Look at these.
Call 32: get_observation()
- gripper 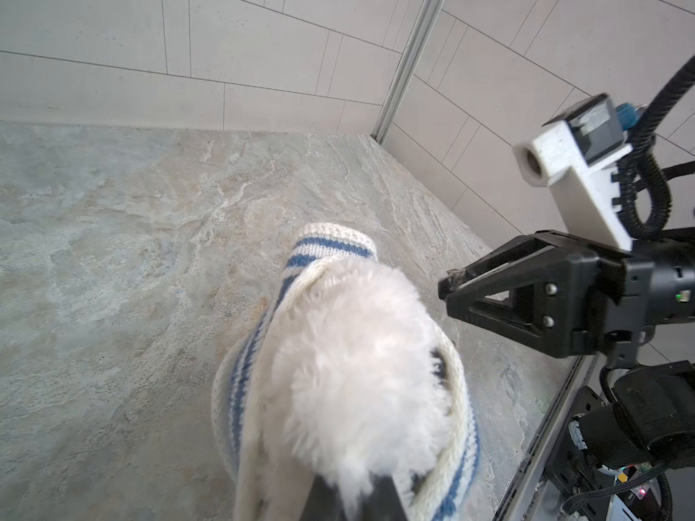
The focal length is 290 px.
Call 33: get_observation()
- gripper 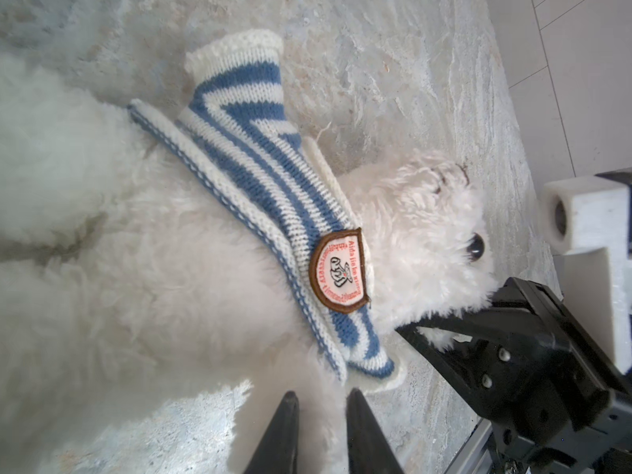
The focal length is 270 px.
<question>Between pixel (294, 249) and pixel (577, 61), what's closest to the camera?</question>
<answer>Pixel (294, 249)</answer>
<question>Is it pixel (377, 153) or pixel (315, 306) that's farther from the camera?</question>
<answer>Pixel (377, 153)</answer>
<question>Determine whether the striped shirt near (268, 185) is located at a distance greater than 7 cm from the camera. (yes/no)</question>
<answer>Yes</answer>
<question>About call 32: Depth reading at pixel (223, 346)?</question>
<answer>Roughly 30.8 cm</answer>
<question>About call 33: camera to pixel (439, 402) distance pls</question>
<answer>Roughly 27.2 cm</answer>
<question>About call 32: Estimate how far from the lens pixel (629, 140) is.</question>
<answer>Roughly 16.6 cm</answer>
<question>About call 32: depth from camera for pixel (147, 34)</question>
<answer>Roughly 46.9 cm</answer>
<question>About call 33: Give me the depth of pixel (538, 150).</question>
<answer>Roughly 52.5 cm</answer>
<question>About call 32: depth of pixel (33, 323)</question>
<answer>Roughly 26.2 cm</answer>
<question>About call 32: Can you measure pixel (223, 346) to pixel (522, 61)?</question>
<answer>Roughly 75.7 cm</answer>
